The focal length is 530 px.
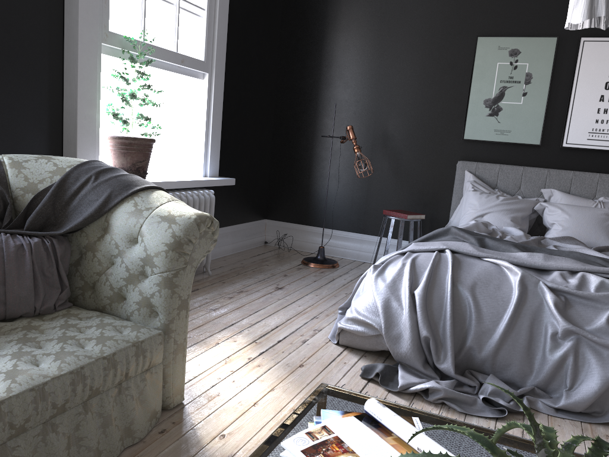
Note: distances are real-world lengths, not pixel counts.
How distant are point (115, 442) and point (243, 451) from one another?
524mm

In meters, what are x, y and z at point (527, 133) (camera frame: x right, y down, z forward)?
(2.30, -1.09, 5.43)

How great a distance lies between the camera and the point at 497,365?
3074 millimetres

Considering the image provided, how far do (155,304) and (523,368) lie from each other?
2073mm

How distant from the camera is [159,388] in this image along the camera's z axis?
2428 millimetres

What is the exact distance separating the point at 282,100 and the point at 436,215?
2349 mm

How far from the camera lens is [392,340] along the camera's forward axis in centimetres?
318

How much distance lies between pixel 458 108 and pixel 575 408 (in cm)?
372

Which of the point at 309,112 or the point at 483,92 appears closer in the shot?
the point at 483,92

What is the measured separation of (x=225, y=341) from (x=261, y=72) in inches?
149

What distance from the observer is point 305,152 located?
6495 mm

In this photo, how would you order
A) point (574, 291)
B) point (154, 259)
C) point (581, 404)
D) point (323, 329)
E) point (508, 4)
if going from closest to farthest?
point (154, 259) → point (581, 404) → point (574, 291) → point (323, 329) → point (508, 4)

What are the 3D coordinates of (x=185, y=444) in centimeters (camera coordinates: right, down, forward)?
(-51, 88, 227)

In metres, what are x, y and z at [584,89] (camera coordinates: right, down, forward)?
(2.75, -1.47, 5.18)

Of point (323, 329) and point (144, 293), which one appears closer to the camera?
point (144, 293)

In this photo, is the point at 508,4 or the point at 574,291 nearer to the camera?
the point at 574,291

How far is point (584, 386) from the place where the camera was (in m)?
2.85

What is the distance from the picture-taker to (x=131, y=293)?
2.49 metres

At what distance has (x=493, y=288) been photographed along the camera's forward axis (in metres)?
3.22

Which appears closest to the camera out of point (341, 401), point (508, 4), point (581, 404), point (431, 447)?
point (431, 447)

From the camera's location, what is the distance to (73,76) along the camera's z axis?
363cm

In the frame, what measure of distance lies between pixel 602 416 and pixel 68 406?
104 inches

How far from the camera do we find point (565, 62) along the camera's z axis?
5263 millimetres
